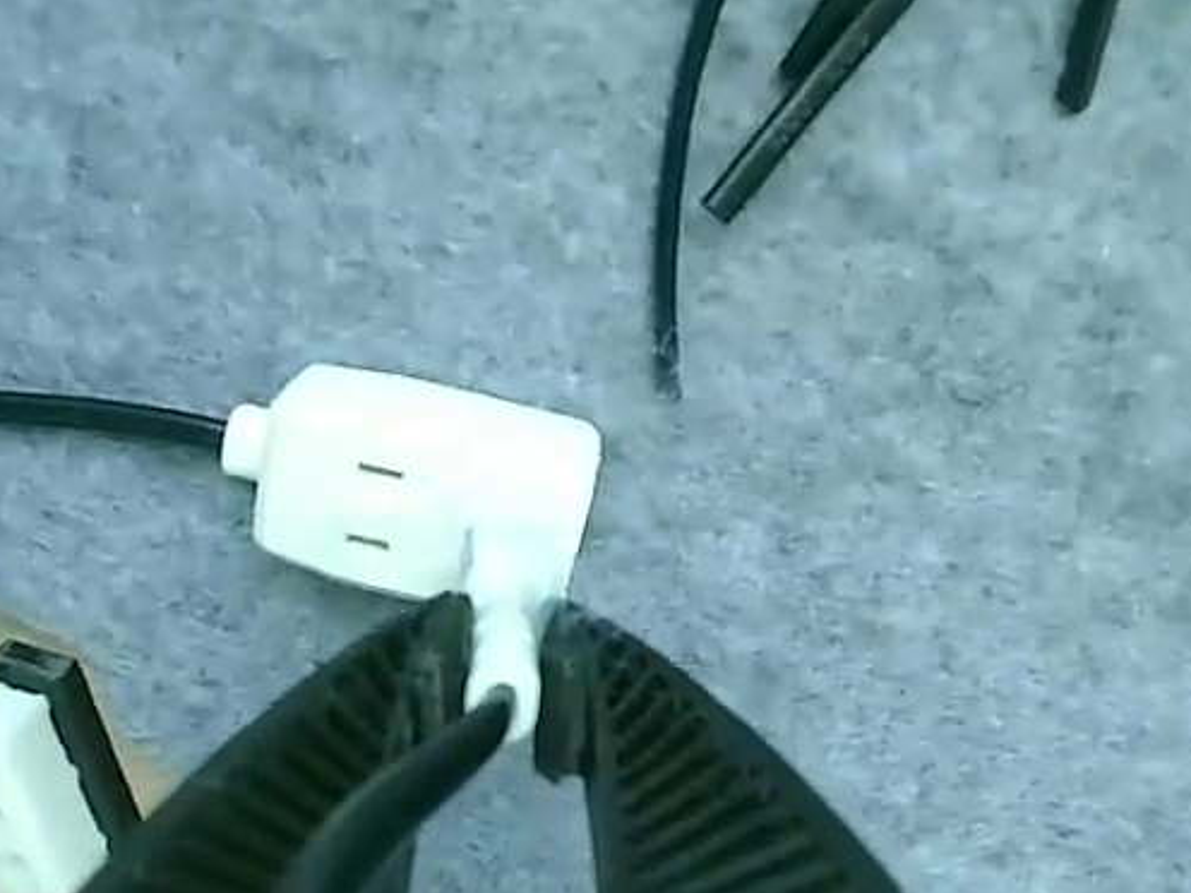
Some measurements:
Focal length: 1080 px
Input: How wide does the hand have to open to take the white socket? Tell me briefly.
Output: Maybe 3.3cm.
Input: wondering how long the white socket is
Tell me briefly.
Output: close to 5.8cm
